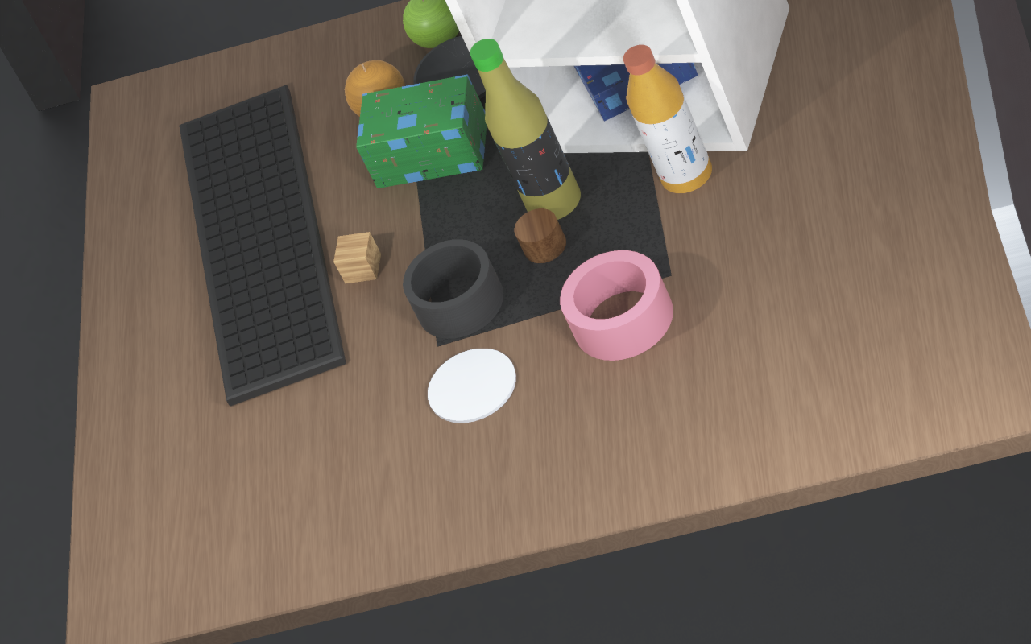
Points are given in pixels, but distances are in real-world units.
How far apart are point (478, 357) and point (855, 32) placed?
0.541 meters

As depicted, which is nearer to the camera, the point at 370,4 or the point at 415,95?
the point at 415,95

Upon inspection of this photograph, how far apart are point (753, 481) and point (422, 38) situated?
30.18 inches

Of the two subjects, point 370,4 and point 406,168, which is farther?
point 370,4

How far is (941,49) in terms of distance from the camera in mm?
3774

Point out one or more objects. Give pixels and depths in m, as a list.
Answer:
- bottle (665, 123): 3.682 m
- cube (357, 258): 3.796 m

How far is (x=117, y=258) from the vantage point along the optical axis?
396.6 cm

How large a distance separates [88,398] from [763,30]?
811 millimetres

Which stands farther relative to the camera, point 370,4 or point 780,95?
point 370,4

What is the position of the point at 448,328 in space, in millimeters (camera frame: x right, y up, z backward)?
(-69, -6, -3714)

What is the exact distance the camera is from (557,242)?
12.290 ft

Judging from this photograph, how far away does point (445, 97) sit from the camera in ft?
12.673

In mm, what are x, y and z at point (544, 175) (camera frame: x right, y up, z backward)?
(30, 151, -3743)

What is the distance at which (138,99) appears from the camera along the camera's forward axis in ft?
13.543

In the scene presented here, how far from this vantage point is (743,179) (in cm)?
374.3

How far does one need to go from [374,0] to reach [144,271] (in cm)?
170.3

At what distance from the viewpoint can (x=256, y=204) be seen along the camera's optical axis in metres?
3.926

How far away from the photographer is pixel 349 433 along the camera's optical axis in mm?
3687
